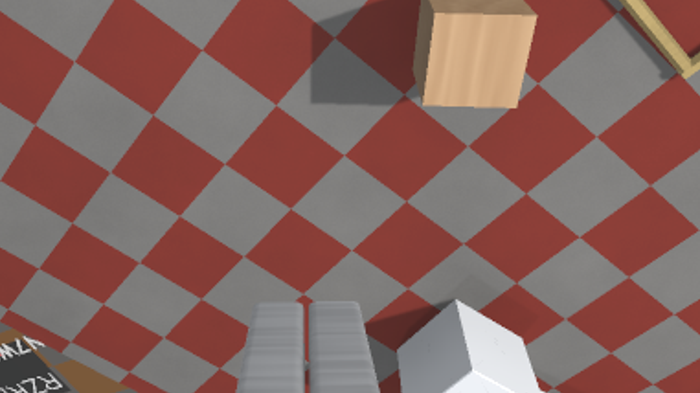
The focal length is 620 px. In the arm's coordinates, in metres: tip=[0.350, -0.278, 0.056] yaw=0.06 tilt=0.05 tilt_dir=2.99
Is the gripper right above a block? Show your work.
Block: at (473, 46)
Where the gripper would land: (318, 74)
Error right in the picture ≈ 0.045 m
Error up in the picture ≈ 0.020 m
Picture right, in the arm's axes = (cos(yaw), sin(yaw)) = (cos(0.06), sin(0.06)) = (0.998, 0.060)
Picture up, in the arm's axes = (-sin(yaw), cos(yaw)) = (-0.060, 0.998)
Move = error right * picture right + error up * picture up = 0.045 * (0.998, 0.060) + 0.020 * (-0.060, 0.998) = (0.044, 0.023) m
Target = tip + move = (0.350, -0.278) + (0.044, 0.023) = (0.394, -0.255) m
Distance to move = sqrt(0.044^2 + 0.023^2) = 0.050 m
Lined up (within 0.02 m)? 0.050 >= 0.02, so no
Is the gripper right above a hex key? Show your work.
Hex key: at (653, 22)
Where the gripper would land: (318, 74)
Error right in the picture ≈ 0.106 m
Error up in the picture ≈ 0.019 m
Picture right, in the arm's axes = (cos(yaw), sin(yaw)) = (cos(0.06), sin(0.06)) = (0.998, 0.060)
Picture up, in the arm's axes = (-sin(yaw), cos(yaw)) = (-0.060, 0.998)
Move = error right * picture right + error up * picture up = 0.106 * (0.998, 0.060) + 0.019 * (-0.060, 0.998) = (0.105, 0.025) m
Target = tip + move = (0.350, -0.278) + (0.105, 0.025) = (0.455, -0.253) m
Distance to move = sqrt(0.105^2 + 0.025^2) = 0.108 m
Lined up (within 0.02 m)? 0.108 >= 0.02, so no
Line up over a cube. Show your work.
Cube: at (467, 381)
Where the gripper would land: (318, 74)
Error right in the picture ≈ 0.059 m
Error up in the picture ≈ -0.110 m
Picture right, in the arm's axes = (cos(yaw), sin(yaw)) = (cos(0.06), sin(0.06)) = (0.998, 0.060)
Picture up, in the arm's axes = (-sin(yaw), cos(yaw)) = (-0.060, 0.998)
Move = error right * picture right + error up * picture up = 0.059 * (0.998, 0.060) + (-0.110) * (-0.060, 0.998) = (0.065, -0.106) m
Target = tip + move = (0.350, -0.278) + (0.065, -0.106) = (0.415, -0.384) m
Distance to move = sqrt(0.065^2 + (-0.106)^2) = 0.124 m
Lined up before moving (within 0.02 m)? 0.124 >= 0.02, so no
